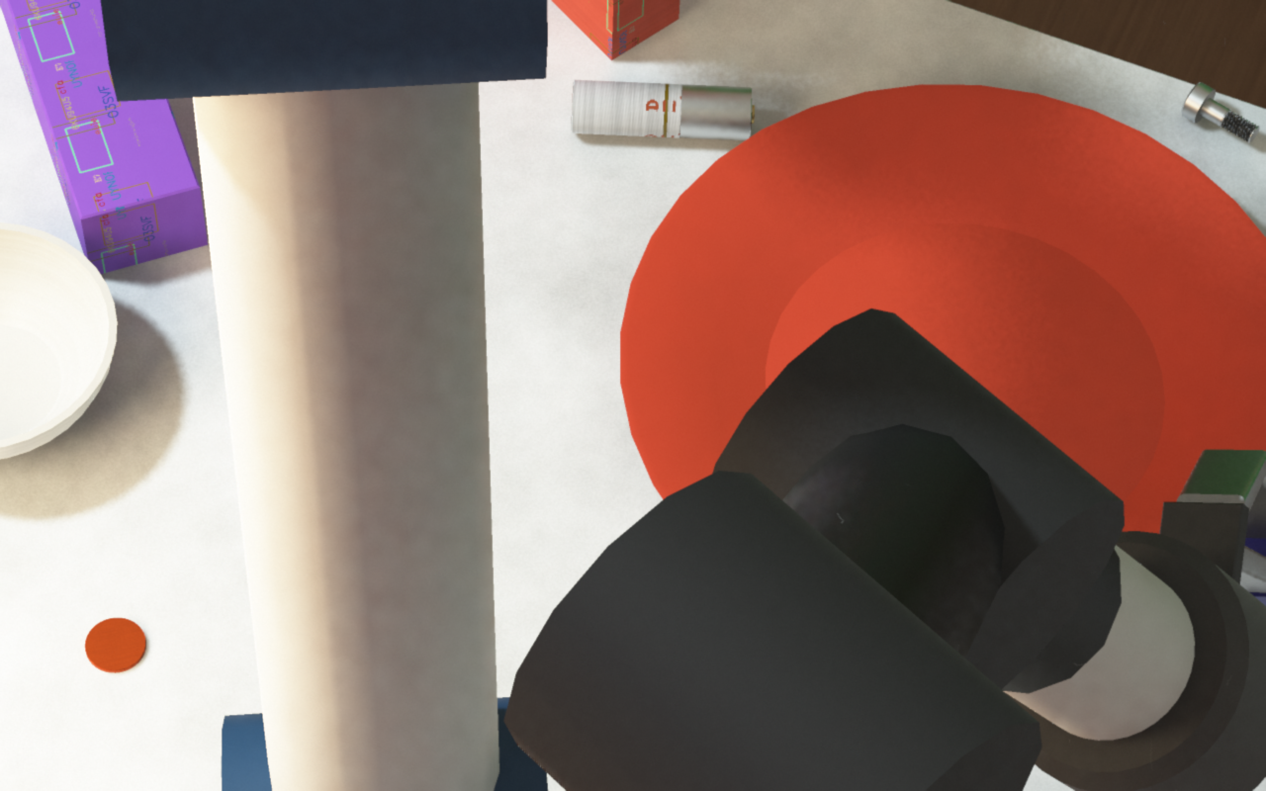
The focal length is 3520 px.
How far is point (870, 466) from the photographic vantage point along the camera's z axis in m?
0.76

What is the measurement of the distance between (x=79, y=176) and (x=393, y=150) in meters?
0.53

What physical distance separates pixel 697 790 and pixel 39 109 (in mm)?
797

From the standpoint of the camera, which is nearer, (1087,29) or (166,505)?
(166,505)

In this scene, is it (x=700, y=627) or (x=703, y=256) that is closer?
(x=700, y=627)

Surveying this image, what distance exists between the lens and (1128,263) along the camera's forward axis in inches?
53.06

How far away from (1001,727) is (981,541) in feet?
0.47

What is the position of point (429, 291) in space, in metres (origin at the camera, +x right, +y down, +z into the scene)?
(-0.049, -0.025, 0.853)

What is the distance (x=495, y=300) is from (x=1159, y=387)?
0.830 ft

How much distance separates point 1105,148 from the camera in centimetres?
136.4

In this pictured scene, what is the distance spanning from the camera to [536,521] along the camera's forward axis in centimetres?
128.7

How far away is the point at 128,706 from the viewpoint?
48.91 inches

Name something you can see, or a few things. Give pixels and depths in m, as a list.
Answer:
- coin [115, 645]: 1.253 m

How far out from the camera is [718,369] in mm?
1314

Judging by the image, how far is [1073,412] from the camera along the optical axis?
131.4 centimetres

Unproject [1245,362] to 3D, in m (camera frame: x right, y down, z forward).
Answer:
(0.229, -0.012, 1.317)

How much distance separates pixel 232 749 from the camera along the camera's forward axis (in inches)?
41.29

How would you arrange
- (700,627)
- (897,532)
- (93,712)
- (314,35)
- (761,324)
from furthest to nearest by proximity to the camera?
(761,324) > (93,712) > (314,35) > (897,532) > (700,627)
